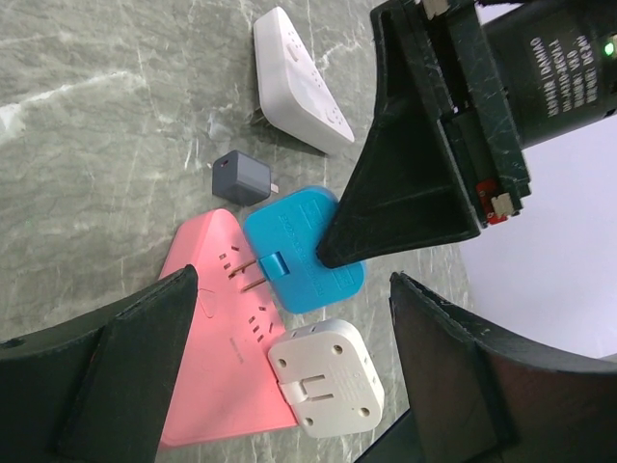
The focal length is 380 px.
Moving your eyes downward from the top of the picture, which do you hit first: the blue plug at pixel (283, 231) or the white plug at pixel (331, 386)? The blue plug.
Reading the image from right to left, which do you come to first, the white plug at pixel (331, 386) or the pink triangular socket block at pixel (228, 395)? The white plug.
